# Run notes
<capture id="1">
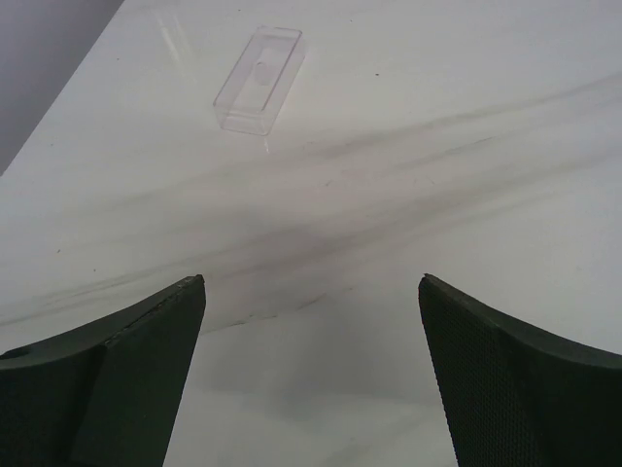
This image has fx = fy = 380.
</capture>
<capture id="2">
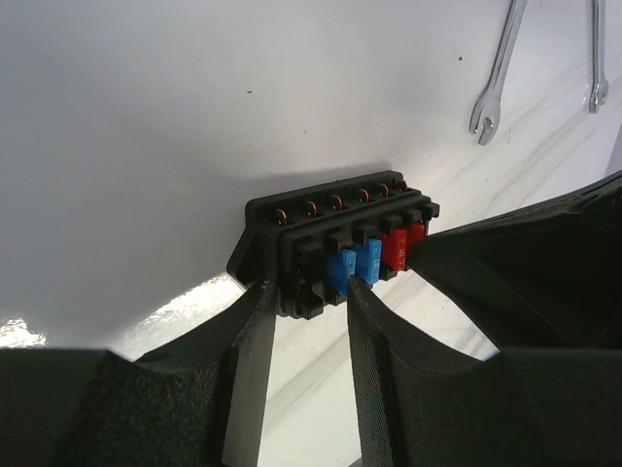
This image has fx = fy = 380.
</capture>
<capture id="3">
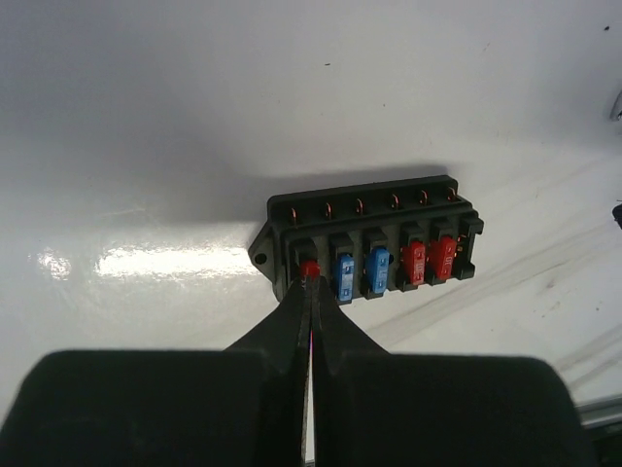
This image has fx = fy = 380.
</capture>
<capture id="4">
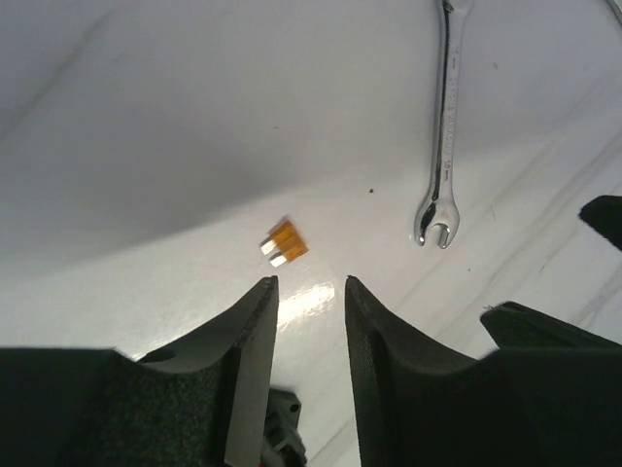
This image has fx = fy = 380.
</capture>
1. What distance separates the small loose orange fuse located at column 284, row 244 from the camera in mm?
192 millimetres
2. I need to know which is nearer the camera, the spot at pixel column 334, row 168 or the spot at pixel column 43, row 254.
The spot at pixel column 43, row 254
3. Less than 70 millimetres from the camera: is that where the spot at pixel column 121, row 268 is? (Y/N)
N
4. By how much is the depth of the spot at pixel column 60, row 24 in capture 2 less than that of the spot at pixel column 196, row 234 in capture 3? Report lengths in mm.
66 millimetres
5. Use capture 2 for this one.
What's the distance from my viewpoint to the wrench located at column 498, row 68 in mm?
250 millimetres
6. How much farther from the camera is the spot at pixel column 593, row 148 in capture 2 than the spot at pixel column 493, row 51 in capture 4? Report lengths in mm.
231 millimetres
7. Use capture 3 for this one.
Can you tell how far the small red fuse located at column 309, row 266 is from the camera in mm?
151 millimetres
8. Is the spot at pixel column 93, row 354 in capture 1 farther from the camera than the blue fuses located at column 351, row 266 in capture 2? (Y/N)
N
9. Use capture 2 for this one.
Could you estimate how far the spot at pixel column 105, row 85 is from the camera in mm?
109 millimetres
